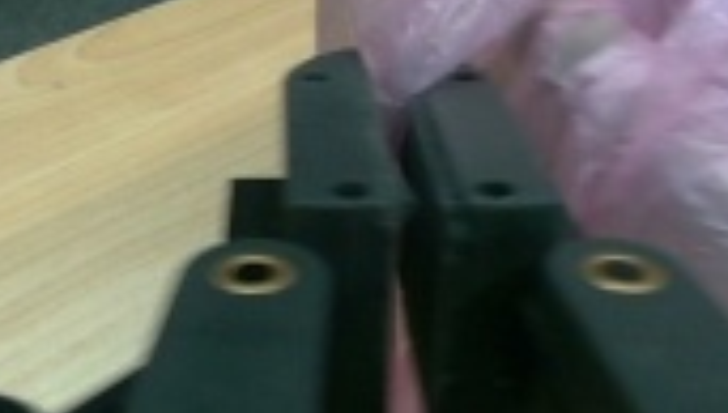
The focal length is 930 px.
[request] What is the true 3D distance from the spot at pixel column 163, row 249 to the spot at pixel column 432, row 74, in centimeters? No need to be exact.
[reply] 22
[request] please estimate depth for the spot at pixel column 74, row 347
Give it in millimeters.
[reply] 283
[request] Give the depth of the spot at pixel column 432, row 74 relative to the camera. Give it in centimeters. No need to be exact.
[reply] 11
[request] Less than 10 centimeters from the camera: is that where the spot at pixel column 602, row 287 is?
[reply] yep
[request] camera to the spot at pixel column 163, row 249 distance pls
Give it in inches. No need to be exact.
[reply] 12
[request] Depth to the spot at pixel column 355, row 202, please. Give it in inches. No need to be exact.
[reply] 3
